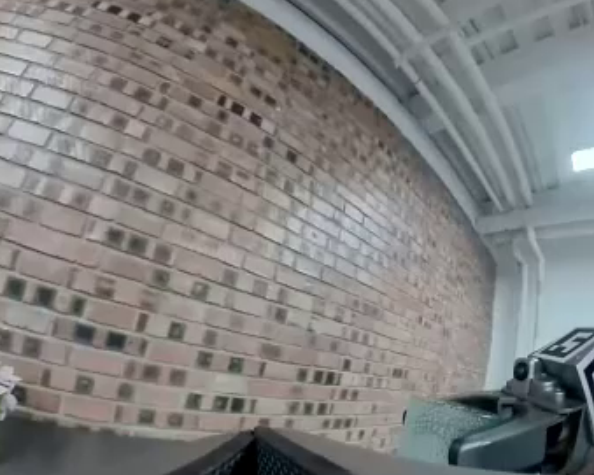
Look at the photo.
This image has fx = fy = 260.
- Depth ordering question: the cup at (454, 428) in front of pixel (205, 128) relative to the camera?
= yes
